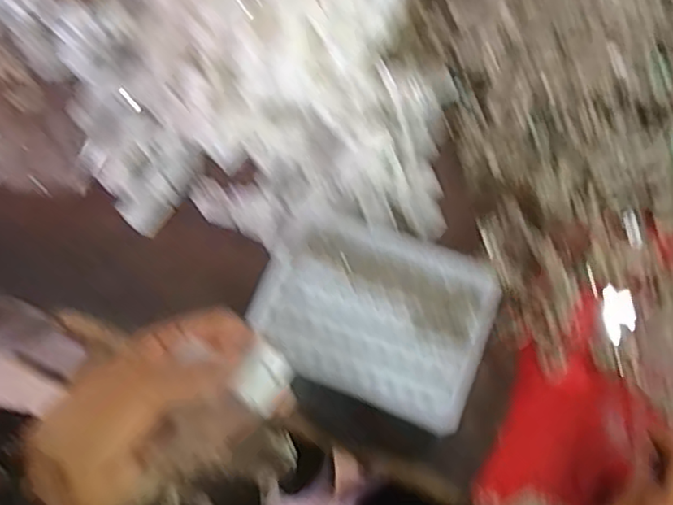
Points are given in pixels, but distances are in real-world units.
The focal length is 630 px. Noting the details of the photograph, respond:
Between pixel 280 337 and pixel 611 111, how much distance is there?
0.808ft

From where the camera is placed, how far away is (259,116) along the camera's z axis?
0.42 metres

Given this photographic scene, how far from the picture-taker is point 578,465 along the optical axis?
0.36 m

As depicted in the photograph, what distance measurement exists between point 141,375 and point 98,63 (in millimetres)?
237

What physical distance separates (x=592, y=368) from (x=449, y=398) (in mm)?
97

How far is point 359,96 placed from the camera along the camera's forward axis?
41.2 cm

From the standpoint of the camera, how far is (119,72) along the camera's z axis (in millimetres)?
446

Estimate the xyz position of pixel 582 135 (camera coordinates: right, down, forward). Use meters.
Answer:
(0.155, -0.074, 0.390)

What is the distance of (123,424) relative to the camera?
304mm

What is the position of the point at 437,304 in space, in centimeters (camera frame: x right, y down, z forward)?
(6.1, 3.1, 37.1)

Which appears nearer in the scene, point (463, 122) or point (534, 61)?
point (534, 61)

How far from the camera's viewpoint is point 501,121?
1.337ft

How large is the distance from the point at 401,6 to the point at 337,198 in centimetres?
12.8

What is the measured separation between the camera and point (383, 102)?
0.42 meters

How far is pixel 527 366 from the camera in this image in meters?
0.38

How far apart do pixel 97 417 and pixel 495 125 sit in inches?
11.44

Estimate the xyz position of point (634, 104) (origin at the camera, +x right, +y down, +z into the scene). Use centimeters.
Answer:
(18.5, -9.2, 38.2)

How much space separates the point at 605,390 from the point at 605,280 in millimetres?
68

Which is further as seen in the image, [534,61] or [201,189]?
[201,189]

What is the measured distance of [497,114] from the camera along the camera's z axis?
16.08 inches

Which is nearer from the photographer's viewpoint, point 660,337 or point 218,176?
point 660,337
